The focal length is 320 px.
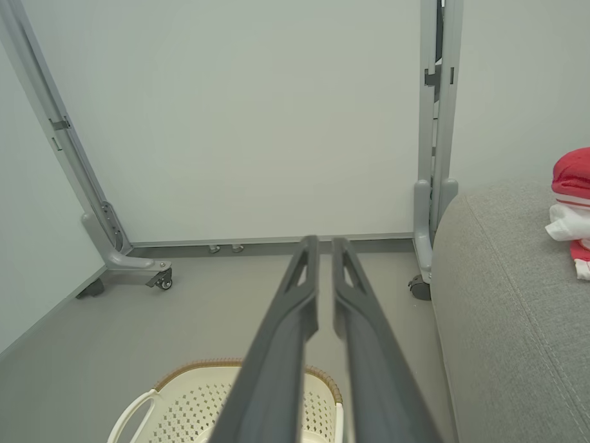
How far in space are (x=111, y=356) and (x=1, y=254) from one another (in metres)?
0.337

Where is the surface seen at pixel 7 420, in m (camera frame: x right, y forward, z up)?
(-0.608, 0.665, -0.420)

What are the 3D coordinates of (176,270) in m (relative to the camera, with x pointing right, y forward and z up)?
(-0.386, 1.056, -0.161)

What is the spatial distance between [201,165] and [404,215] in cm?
58.3

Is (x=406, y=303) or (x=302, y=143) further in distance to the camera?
(x=302, y=143)

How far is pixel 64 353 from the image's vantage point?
32.00 inches

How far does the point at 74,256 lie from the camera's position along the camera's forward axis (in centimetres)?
88.9

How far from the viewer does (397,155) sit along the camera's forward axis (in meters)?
0.785

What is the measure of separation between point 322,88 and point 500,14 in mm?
393

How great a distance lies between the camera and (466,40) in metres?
0.638

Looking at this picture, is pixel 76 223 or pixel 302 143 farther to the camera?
pixel 76 223

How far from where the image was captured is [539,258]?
32.2 cm

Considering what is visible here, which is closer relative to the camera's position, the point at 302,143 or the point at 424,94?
the point at 424,94

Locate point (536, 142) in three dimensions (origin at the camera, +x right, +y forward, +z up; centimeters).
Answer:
(56.3, 69.8, 18.4)

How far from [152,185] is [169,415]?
666 mm

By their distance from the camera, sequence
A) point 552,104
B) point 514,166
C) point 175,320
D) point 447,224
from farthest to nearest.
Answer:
point 175,320
point 514,166
point 552,104
point 447,224

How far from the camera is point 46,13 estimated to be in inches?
30.52

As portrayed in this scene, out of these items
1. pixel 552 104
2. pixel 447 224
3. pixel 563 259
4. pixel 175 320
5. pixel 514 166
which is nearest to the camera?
pixel 563 259

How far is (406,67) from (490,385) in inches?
25.35

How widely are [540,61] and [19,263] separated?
4.108ft

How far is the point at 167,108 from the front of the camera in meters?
0.843

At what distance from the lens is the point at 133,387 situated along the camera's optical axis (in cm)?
68.7

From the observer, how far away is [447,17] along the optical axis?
62.8cm
